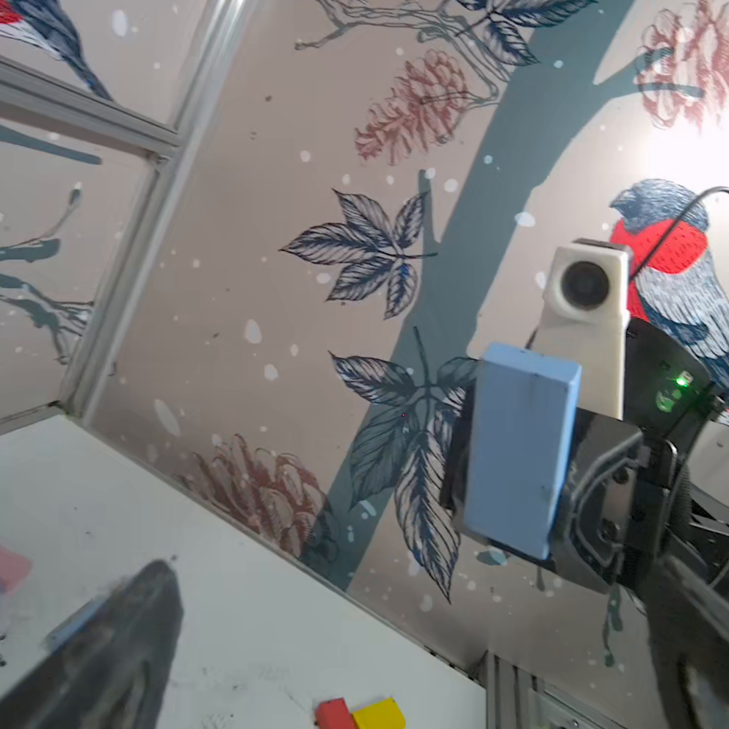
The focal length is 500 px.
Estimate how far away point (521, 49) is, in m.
0.61
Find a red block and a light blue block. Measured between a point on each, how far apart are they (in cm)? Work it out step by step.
Red block: pixel (335, 720), depth: about 50.1 cm
Light blue block: pixel (526, 384), depth: about 14.6 cm
Gap in the image plane: about 39.1 cm
Depth gap = 50.1 - 14.6 = 35.5 cm
Straight-line distance = sqrt(gap in the image plane^2 + depth gap^2) = sqrt(39.1^2 + 35.5^2) = 52.8 cm
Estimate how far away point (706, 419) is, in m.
0.29
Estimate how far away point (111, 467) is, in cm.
68.6
